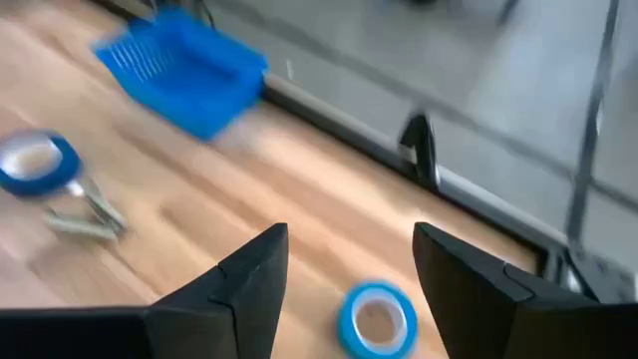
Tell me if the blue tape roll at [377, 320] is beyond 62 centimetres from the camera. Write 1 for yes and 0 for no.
0
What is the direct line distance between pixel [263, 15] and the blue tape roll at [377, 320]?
Roughly 211.0 centimetres.
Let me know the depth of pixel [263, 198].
Roughly 32.0 centimetres.
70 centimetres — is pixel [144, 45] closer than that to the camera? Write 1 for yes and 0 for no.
1
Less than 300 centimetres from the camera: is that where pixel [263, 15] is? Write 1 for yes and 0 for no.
1
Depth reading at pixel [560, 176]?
Roughly 149.4 centimetres.
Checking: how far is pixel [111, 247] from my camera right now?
Roughly 27.2 centimetres.
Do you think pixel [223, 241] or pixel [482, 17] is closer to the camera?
Pixel [223, 241].
